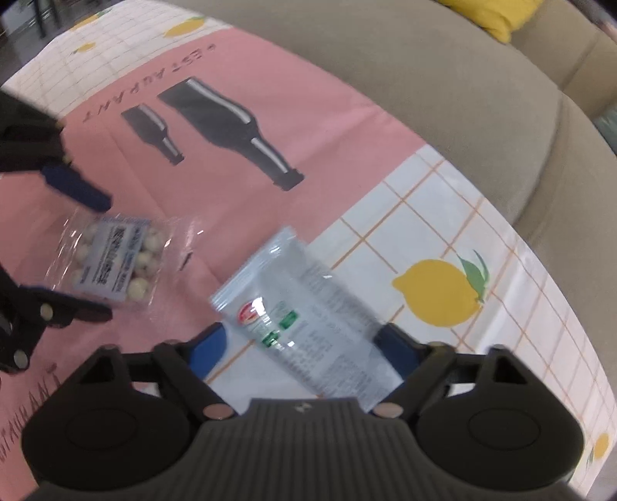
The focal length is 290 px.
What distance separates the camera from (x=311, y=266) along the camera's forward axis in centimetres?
17.4

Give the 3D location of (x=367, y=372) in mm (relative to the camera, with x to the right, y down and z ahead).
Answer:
(36, 65, 154)

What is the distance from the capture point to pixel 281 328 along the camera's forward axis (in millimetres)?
159

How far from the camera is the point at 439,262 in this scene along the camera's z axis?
18.5 centimetres

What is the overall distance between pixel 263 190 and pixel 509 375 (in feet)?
0.565

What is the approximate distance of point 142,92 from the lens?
0.216 m

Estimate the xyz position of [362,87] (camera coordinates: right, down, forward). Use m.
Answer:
(0.058, -0.173, 0.248)

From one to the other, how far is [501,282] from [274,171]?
0.191 meters

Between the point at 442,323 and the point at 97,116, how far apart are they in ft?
1.138

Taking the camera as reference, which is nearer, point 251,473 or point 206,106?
point 251,473

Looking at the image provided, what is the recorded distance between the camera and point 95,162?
7.24 inches

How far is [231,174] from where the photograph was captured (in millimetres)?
190

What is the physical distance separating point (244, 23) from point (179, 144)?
0.242 meters

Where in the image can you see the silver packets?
(309, 328)

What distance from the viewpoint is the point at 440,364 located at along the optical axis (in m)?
0.079

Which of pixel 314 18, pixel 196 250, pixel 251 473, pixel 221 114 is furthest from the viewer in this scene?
pixel 314 18

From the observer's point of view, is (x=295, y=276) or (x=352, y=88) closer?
(x=295, y=276)

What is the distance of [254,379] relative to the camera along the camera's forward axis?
0.148 m
